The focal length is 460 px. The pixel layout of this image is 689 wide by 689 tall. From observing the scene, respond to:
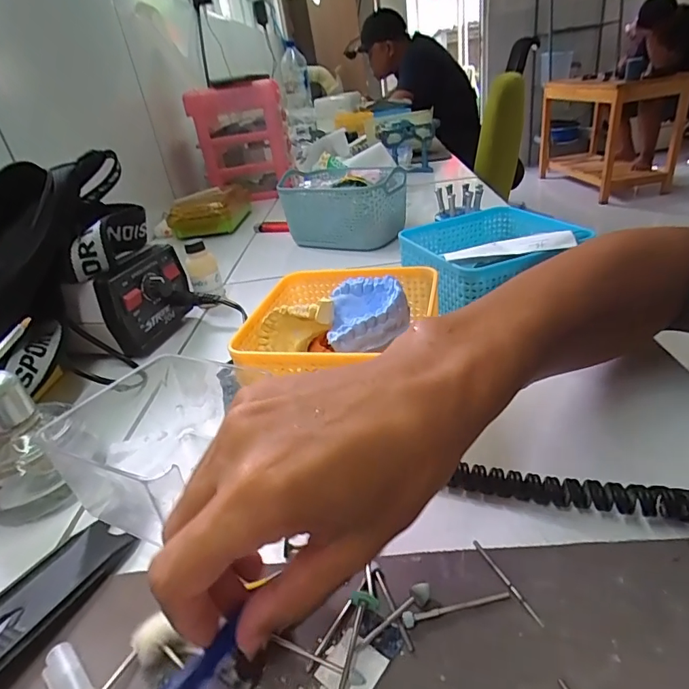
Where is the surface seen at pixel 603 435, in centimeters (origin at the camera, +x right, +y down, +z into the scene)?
(16.1, 5.7, 28.7)

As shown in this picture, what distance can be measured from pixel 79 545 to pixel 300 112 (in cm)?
174.2

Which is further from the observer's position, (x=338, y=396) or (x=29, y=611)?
(x=29, y=611)

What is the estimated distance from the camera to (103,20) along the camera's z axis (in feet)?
2.677

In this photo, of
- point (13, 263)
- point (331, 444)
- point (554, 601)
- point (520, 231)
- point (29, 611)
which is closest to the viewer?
point (331, 444)

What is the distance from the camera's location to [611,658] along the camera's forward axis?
0.583 feet

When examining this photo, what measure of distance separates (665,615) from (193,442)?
27.4cm

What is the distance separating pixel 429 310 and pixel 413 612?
240mm

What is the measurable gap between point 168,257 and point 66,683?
1.184ft

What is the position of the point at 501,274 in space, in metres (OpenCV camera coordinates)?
(0.122, -0.054, 0.361)

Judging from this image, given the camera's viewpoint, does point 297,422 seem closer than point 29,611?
Yes

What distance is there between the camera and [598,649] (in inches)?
7.11

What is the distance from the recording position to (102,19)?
0.817 meters

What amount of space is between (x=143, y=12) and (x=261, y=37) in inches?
53.31

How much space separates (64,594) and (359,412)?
7.21 inches

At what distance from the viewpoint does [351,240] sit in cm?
60.7

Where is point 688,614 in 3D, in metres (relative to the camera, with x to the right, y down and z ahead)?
(0.139, 0.109, 0.187)

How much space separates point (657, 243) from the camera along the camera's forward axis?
11.26 inches

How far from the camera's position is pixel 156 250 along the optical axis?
457 millimetres

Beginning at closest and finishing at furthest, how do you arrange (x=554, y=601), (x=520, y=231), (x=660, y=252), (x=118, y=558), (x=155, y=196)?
(x=554, y=601) → (x=118, y=558) → (x=660, y=252) → (x=520, y=231) → (x=155, y=196)

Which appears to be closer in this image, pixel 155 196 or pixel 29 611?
pixel 29 611

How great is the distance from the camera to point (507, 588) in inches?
8.04

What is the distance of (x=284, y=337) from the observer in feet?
1.127
